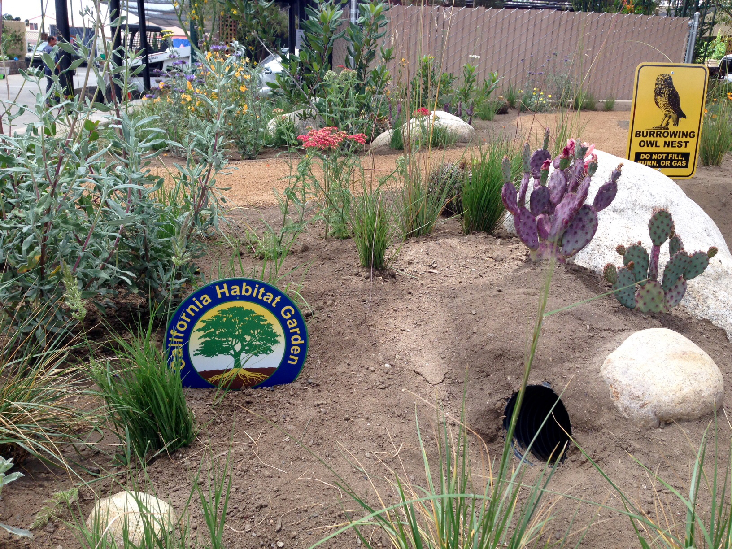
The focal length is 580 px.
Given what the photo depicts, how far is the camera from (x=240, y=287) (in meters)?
2.12

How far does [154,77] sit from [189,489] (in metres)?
15.1

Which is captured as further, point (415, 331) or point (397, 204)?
point (397, 204)

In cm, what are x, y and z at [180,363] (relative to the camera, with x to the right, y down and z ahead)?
(-65, 31, 205)

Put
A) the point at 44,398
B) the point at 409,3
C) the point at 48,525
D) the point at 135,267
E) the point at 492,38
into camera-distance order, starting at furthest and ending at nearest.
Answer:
the point at 492,38, the point at 409,3, the point at 135,267, the point at 44,398, the point at 48,525

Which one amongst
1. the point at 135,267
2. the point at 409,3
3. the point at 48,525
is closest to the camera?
the point at 48,525

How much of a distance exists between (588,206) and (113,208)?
2.20 metres

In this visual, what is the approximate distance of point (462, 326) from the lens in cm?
272

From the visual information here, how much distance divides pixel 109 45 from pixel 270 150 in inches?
195

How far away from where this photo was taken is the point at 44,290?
222 centimetres

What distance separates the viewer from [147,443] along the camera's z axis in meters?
1.83

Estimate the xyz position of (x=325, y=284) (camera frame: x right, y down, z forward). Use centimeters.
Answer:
(-21, 5, 300)

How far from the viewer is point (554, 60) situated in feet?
37.2

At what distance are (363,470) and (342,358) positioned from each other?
0.80 metres

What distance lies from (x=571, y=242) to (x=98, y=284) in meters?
2.23

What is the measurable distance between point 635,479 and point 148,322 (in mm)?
2029

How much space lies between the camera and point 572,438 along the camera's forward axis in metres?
2.23

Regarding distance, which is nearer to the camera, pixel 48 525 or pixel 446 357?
pixel 48 525

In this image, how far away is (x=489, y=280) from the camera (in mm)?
3104

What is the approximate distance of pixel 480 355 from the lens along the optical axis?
255 centimetres

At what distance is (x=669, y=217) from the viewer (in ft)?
8.79

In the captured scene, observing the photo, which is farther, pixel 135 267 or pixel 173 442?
pixel 135 267

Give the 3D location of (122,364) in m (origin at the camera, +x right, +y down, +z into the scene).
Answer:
(-0.84, 0.31, 2.01)
